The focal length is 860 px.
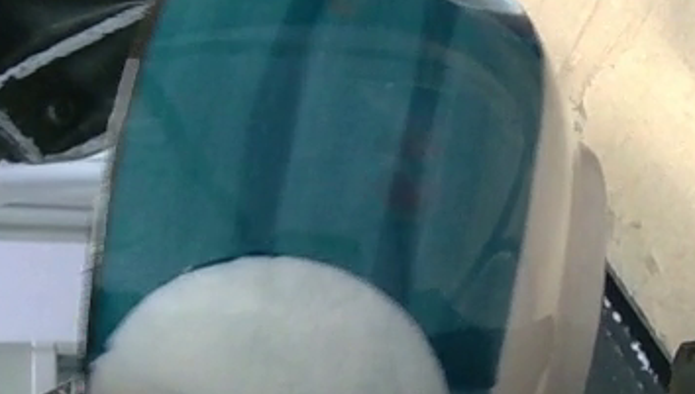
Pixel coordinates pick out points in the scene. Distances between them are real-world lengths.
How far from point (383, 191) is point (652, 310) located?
24.5 centimetres

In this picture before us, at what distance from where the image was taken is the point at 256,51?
0.358ft

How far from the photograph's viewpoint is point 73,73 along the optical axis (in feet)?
0.665

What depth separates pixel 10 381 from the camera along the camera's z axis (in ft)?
3.811

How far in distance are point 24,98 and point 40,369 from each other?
1.059 m

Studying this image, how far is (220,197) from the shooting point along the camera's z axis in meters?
0.106

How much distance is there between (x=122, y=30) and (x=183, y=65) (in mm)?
87

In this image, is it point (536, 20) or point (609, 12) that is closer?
point (609, 12)

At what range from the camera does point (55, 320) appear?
110.0cm

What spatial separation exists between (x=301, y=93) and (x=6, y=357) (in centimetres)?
117.0

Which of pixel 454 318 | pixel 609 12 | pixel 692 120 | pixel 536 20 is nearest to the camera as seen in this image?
pixel 454 318

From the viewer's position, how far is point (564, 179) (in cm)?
11.9

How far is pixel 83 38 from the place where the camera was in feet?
0.624

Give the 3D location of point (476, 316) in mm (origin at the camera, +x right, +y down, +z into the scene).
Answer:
(16, 15, 107)

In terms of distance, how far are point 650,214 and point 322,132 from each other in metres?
0.249

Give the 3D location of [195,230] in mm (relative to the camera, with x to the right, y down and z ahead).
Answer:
(-18, 4, 105)

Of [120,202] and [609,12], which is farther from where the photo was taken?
[609,12]

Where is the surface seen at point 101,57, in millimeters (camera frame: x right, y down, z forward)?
(-54, -30, 198)

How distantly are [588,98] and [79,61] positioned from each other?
0.789 ft

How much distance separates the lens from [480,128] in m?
0.110

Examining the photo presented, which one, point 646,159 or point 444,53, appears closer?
point 444,53

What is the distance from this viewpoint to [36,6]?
192 mm

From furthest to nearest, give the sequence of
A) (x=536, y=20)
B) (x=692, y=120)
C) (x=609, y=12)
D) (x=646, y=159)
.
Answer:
(x=536, y=20) > (x=609, y=12) > (x=646, y=159) > (x=692, y=120)
